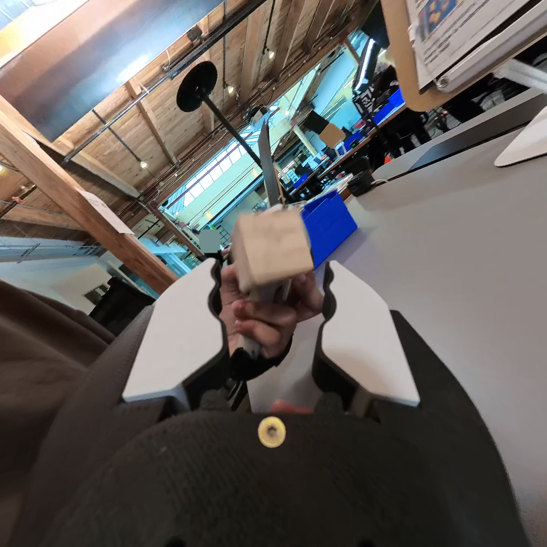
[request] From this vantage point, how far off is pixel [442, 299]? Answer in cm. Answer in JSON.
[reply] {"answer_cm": 22.1}
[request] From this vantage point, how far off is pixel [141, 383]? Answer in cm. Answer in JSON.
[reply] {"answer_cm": 6.4}
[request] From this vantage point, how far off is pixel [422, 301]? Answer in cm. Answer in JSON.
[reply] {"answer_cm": 23.6}
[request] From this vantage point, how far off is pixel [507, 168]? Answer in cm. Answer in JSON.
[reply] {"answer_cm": 30.4}
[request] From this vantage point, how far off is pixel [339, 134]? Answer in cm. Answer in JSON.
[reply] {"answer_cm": 253.0}
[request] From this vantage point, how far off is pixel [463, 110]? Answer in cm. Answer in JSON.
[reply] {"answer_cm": 175.2}
